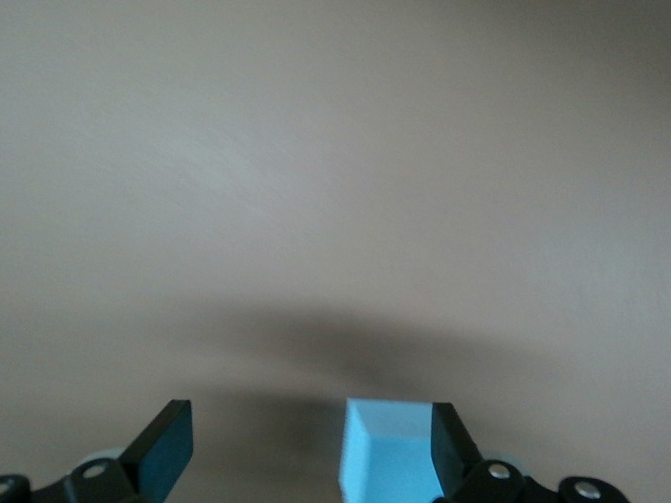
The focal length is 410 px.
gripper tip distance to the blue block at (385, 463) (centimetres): 5.2
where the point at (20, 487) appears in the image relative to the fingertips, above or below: below
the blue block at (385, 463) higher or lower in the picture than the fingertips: lower
